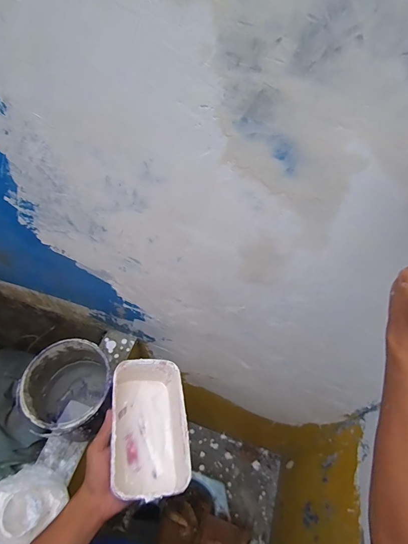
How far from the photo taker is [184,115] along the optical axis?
370 millimetres

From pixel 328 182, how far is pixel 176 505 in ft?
4.78

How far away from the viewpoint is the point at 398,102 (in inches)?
11.68

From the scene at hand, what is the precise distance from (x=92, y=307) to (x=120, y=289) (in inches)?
7.36

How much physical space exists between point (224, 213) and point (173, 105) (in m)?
0.16

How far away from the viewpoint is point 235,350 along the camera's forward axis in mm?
805

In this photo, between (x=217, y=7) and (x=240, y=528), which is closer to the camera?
(x=217, y=7)

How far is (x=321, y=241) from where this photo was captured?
447mm

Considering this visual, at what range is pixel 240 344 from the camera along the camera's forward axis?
765 mm

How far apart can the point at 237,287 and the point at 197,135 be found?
0.29m

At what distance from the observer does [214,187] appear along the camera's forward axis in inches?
16.90

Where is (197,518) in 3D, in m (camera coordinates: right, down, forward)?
(-0.027, 1.010, 1.337)

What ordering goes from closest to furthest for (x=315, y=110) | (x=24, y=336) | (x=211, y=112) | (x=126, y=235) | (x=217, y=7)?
1. (x=217, y=7)
2. (x=315, y=110)
3. (x=211, y=112)
4. (x=126, y=235)
5. (x=24, y=336)

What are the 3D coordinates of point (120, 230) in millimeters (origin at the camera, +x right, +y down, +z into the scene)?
(-152, -77, 570)

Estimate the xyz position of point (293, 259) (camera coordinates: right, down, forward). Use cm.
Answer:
(13.6, -1.9, 49.2)

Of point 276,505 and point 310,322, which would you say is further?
point 276,505

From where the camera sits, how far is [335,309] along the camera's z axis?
1.767 feet

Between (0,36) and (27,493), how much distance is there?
2.614ft

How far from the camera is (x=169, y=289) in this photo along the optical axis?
0.68 m

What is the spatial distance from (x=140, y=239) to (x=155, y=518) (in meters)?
1.29

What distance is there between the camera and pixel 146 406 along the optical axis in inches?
21.90

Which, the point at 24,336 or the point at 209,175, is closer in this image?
the point at 209,175

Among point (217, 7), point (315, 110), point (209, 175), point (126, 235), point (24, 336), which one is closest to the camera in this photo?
point (217, 7)
